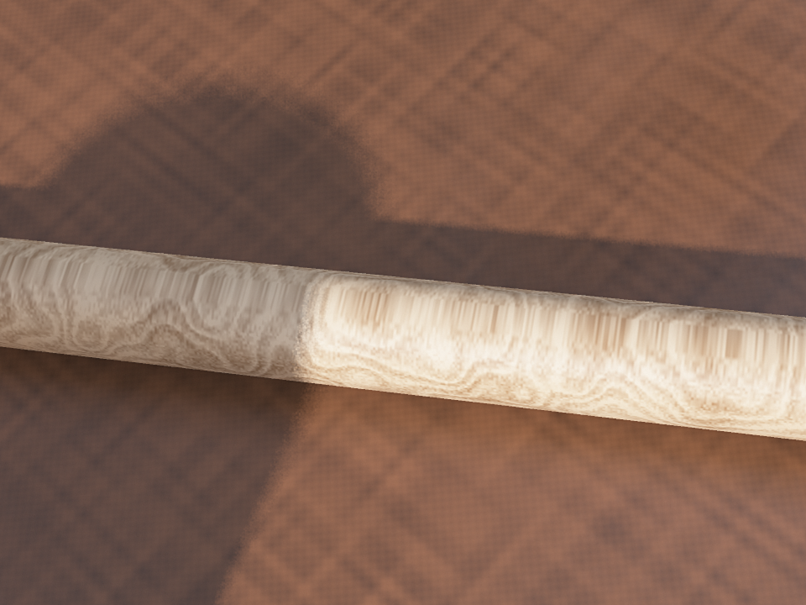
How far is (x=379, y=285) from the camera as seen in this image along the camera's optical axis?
0.291 metres

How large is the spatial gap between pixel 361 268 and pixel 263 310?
3.9 cm

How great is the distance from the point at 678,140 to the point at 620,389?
0.080m

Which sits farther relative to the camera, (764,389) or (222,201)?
(222,201)

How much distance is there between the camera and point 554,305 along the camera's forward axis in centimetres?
28.3

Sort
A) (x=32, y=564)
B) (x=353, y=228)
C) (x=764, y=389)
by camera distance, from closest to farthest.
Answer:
1. (x=764, y=389)
2. (x=32, y=564)
3. (x=353, y=228)

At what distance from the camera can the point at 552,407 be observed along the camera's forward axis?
0.936 ft

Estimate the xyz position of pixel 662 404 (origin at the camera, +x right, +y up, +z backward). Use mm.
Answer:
(52, -21, -276)

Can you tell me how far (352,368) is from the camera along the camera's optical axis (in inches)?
11.37

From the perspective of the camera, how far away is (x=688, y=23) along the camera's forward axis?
0.346 m

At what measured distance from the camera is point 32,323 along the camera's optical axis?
0.302 meters

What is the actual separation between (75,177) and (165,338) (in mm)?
71

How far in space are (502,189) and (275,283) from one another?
6.6cm

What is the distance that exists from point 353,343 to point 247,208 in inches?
2.53

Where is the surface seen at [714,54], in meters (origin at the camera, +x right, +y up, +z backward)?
(0.077, 0.062, -0.340)

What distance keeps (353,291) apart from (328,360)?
0.016 m

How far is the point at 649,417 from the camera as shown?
0.280 metres

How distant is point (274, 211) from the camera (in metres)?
0.333

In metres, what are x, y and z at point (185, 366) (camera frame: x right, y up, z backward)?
(-0.048, -0.014, -0.304)

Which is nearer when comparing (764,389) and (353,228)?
(764,389)

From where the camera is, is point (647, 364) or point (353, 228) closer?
point (647, 364)

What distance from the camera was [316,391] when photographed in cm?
30.7

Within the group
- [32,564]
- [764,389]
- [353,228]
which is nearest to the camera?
[764,389]
